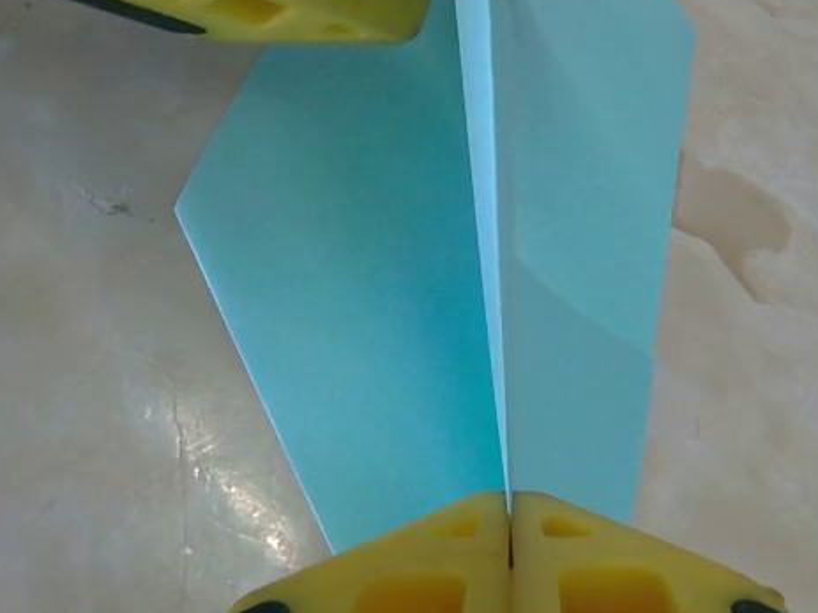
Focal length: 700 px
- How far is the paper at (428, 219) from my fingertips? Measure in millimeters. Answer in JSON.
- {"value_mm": 70}
